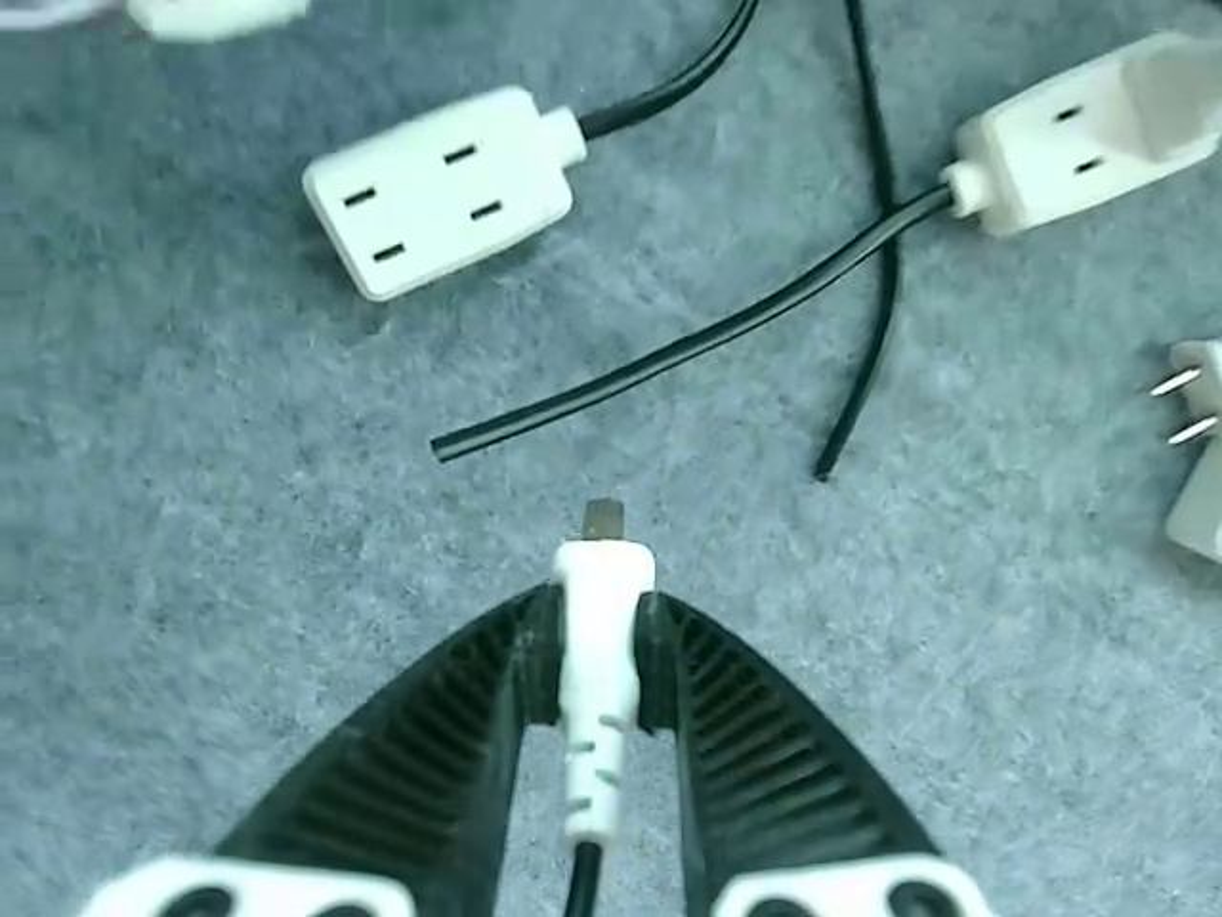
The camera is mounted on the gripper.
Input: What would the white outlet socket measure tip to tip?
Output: 5.3 centimeters
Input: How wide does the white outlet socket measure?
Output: 3.0 centimeters
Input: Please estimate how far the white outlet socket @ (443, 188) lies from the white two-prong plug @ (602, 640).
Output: 9.7 centimeters
